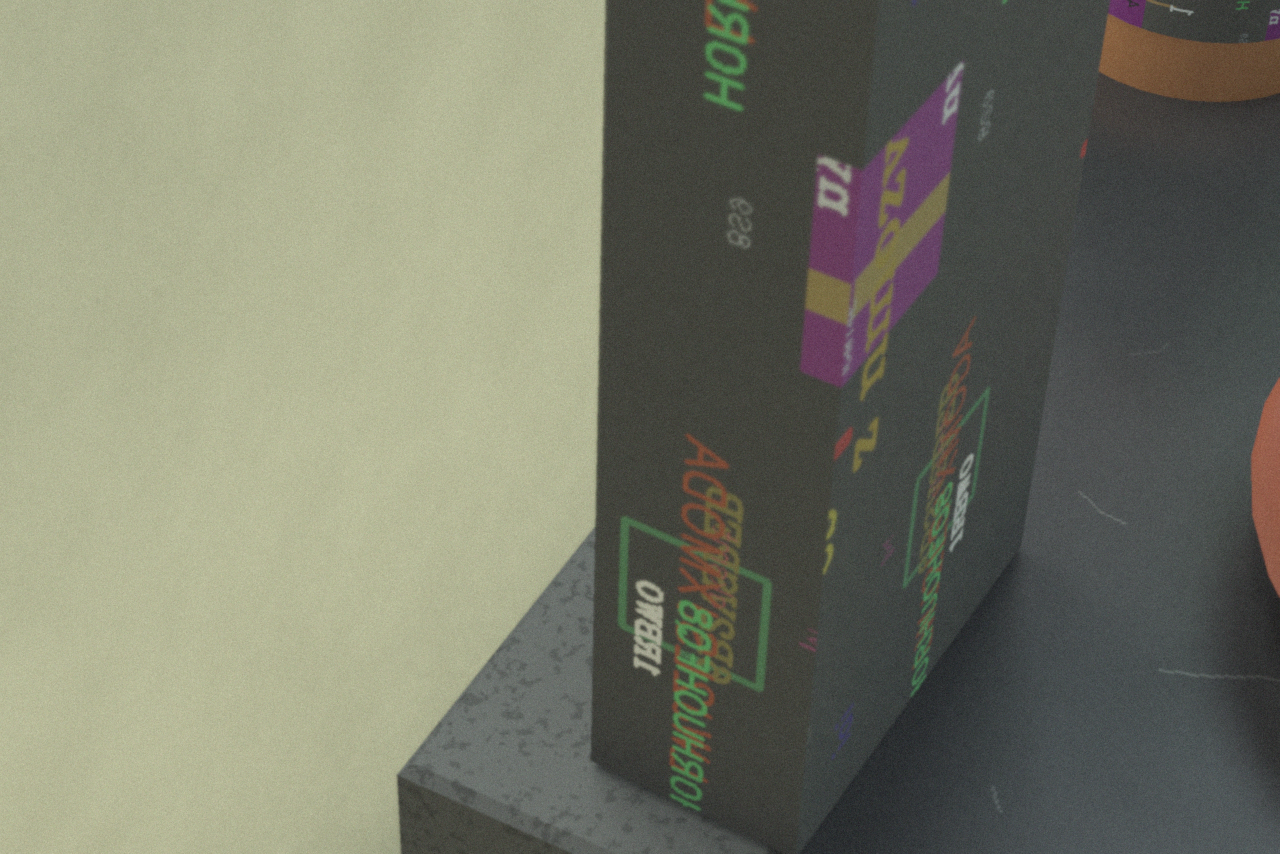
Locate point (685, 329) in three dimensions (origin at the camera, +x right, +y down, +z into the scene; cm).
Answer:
(0.6, -1.3, 38.8)

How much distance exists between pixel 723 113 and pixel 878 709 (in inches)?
5.17

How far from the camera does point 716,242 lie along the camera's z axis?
0.375m

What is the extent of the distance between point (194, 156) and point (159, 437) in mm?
97

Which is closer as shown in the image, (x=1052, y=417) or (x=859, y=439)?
(x=859, y=439)

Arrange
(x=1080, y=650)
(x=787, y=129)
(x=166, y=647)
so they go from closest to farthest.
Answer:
(x=787, y=129) < (x=1080, y=650) < (x=166, y=647)

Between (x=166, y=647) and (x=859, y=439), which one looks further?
(x=166, y=647)

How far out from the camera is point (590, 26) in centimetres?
110.0

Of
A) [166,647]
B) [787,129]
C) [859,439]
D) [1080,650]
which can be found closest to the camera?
[787,129]

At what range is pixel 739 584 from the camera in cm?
41.3

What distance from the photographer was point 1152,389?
531 millimetres

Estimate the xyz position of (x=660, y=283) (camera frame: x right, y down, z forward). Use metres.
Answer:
(0.003, -0.020, 0.385)

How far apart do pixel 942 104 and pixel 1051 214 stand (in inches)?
2.76

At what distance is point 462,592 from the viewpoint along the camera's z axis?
1.182m

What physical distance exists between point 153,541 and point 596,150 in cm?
30.3

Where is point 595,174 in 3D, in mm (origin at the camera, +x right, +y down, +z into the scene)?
(-18, -103, 1155)

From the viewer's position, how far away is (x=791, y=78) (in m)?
0.351

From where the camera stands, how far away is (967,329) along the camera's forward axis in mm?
420

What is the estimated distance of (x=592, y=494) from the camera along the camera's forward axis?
4.204 ft

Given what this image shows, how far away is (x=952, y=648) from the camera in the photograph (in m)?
0.481

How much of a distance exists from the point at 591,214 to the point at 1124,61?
22.80 inches

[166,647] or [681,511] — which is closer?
[681,511]
